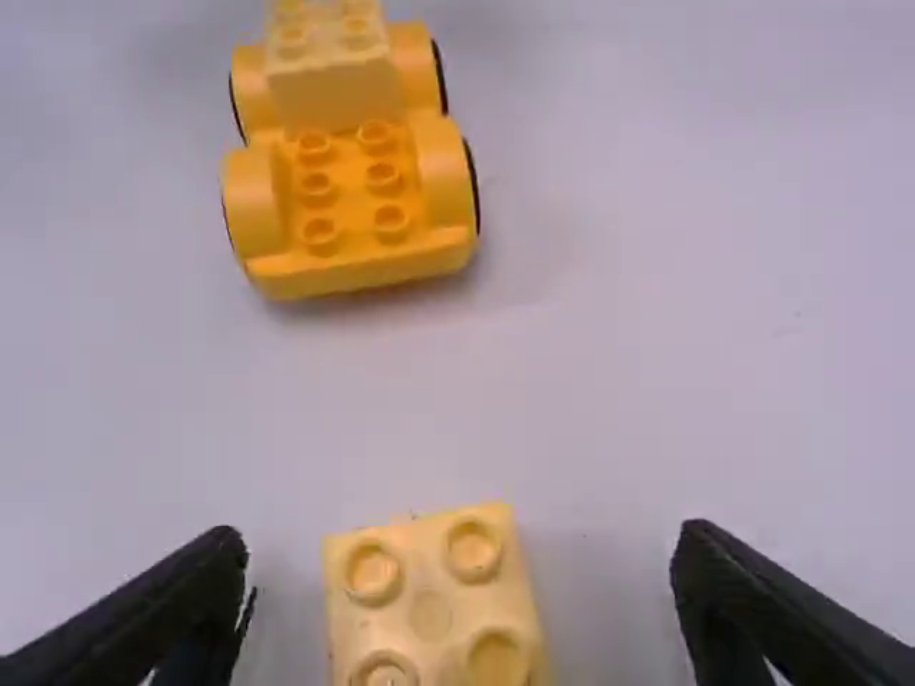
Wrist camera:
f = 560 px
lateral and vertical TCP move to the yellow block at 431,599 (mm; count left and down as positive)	[5, 1]
